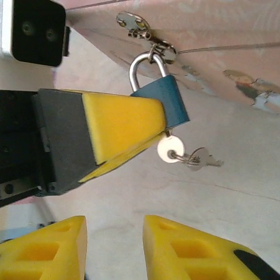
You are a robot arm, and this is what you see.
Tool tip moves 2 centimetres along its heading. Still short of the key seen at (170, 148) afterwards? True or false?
True

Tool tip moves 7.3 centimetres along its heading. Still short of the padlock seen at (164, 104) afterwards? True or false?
False

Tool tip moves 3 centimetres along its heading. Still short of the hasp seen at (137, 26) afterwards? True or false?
True

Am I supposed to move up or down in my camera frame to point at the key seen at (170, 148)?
Up

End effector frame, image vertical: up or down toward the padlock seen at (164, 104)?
Up

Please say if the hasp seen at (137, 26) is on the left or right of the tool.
Right

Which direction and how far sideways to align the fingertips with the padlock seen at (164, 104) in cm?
Right by 2.5 centimetres

